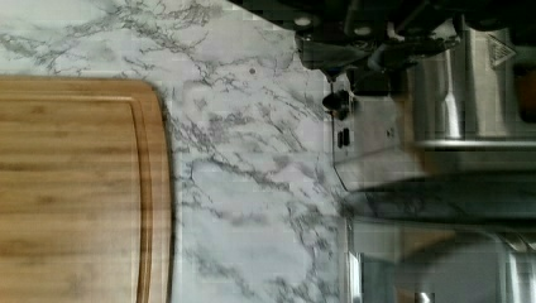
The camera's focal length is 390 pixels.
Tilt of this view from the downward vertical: 12 degrees
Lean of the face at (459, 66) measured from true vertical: 77 degrees
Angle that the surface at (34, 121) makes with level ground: 0 degrees
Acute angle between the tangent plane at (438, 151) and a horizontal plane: 56 degrees
